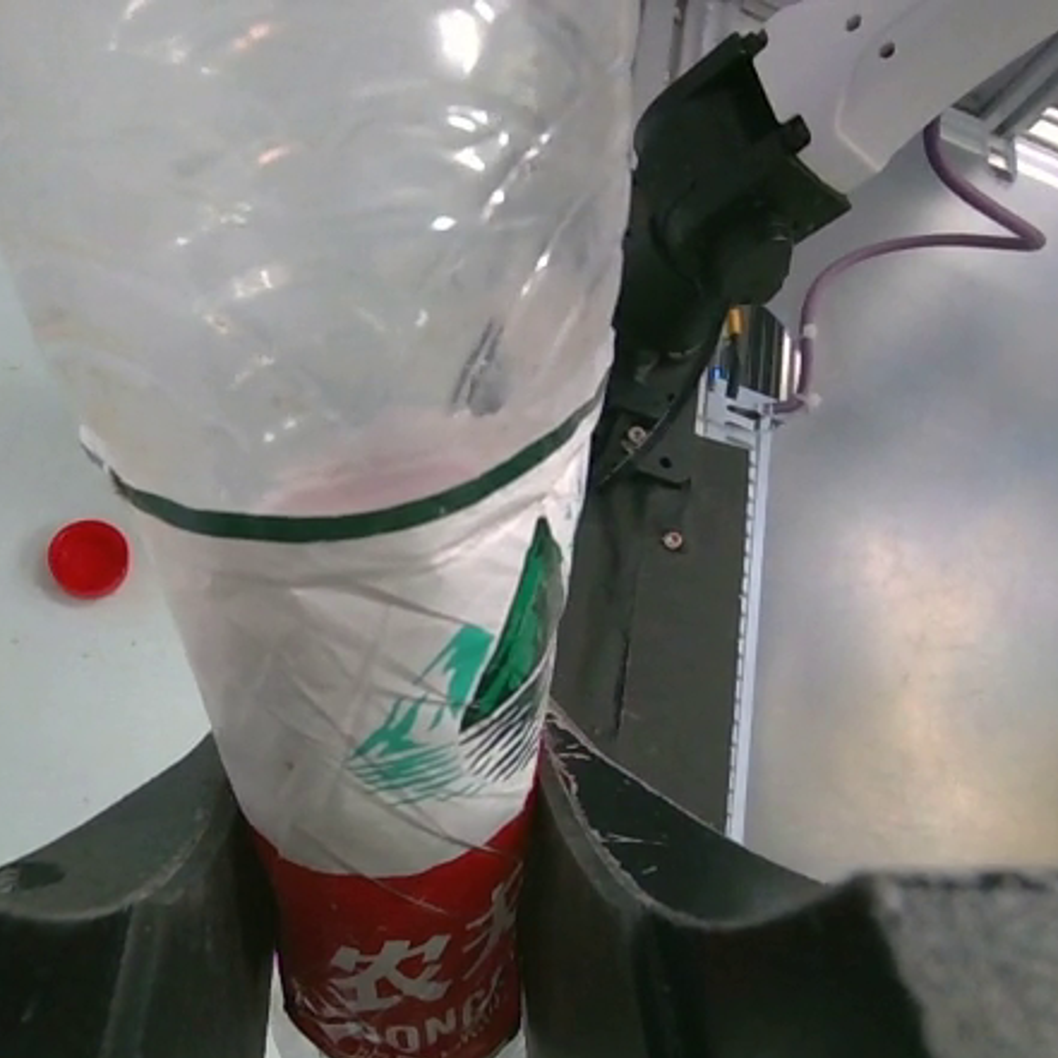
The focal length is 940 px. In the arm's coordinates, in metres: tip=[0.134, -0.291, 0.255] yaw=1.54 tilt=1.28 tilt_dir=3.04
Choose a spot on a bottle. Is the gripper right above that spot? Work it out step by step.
Bottle: pixel (310, 233)
Going straight down, the gripper lands at: (399, 694)
Gap right in the picture ≈ -0.028 m
Gap up in the picture ≈ 0.004 m
Picture right, in the arm's axes = (cos(yaw), sin(yaw)) = (cos(1.54), sin(1.54)) = (0.031, 1.000)
Picture up, in the arm's axes = (-sin(yaw), cos(yaw)) = (-1.000, 0.031)
Move = gap right × picture right + gap up × picture up = -0.028 × (0.031, 1.000) + 0.004 × (-1.000, 0.031) = (-0.005, -0.028) m
Goal = tip + move = (0.134, -0.291) + (-0.005, -0.028) = (0.129, -0.319) m
Distance to move = √((-0.005)² + (-0.028)²) = 0.028 m
Lined up (within 0.02 m)? 0.028 ≥ 0.02, so no
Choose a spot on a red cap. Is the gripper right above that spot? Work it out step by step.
Red cap: pixel (92, 552)
Going straight down, the gripper lands at: (399, 694)
Gap right in the picture ≈ -0.075 m
Gap up in the picture ≈ 0.120 m
Picture right, in the arm's axes = (cos(yaw), sin(yaw)) = (cos(1.54), sin(1.54)) = (0.031, 1.000)
Picture up, in the arm's axes = (-sin(yaw), cos(yaw)) = (-1.000, 0.031)
Move = gap right × picture right + gap up × picture up = -0.075 × (0.031, 1.000) + 0.120 × (-1.000, 0.031) = (-0.122, -0.071) m
Goal = tip + move = (0.134, -0.291) + (-0.122, -0.071) = (0.012, -0.362) m
Distance to move = √((-0.122)² + (-0.071)²) = 0.141 m
Lined up (within 0.02 m)? 0.141 ≥ 0.02, so no
